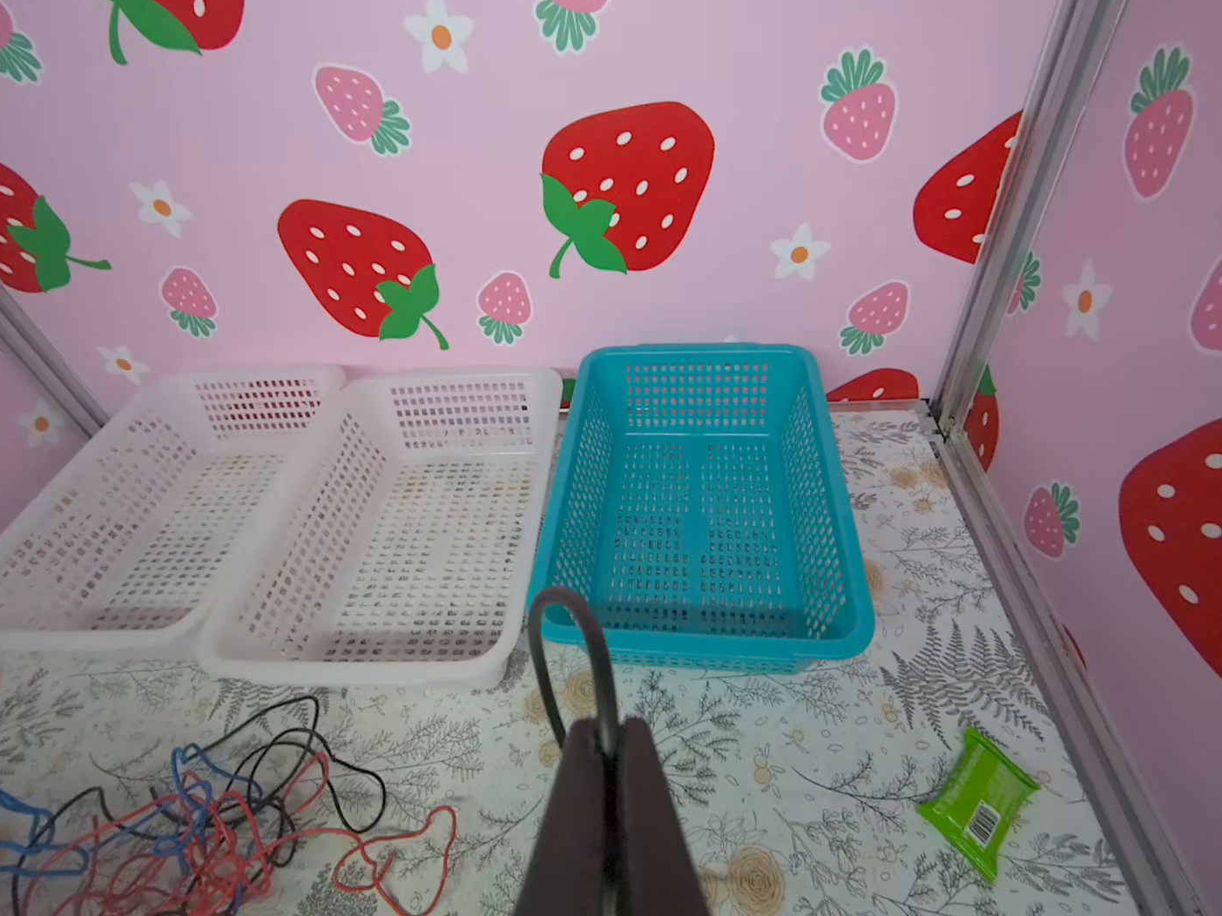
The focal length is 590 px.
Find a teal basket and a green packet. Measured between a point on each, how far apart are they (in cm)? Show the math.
Teal basket: at (700, 535), depth: about 61.9 cm
Green packet: at (984, 792), depth: about 42.6 cm
Offset across the image: about 22.7 cm
Depth offset = 61.9 - 42.6 = 19.3 cm
Straight-line distance = sqrt(offset across the image^2 + depth offset^2) = sqrt(22.7^2 + 19.3^2) = 29.8 cm
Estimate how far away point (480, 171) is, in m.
0.618
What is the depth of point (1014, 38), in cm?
51.0
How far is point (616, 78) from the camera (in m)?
0.556
